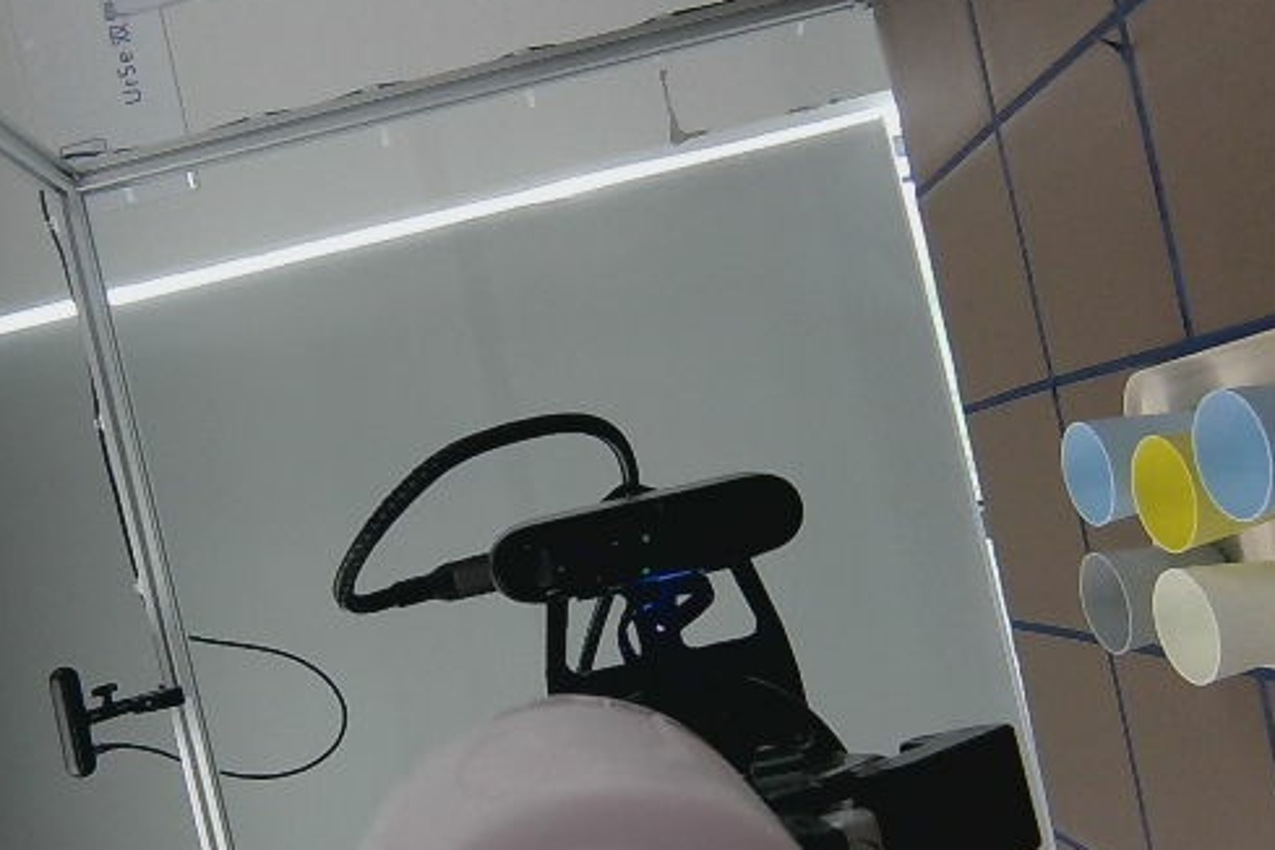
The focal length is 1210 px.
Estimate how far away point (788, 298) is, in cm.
241.9
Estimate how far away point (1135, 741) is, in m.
1.090
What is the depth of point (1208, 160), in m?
0.781
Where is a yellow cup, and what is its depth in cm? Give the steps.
Location: (1179, 514)
Edges: (1142, 440), (1206, 542)
Apparent size = sqrt((1206 - 1142)**2 + (542 - 440)**2) = 120 px
Physical size ~ 7.6 cm
Distance = focal length * physical size / apparent size = 1210 * 7.6 / 120 = 76.6 cm
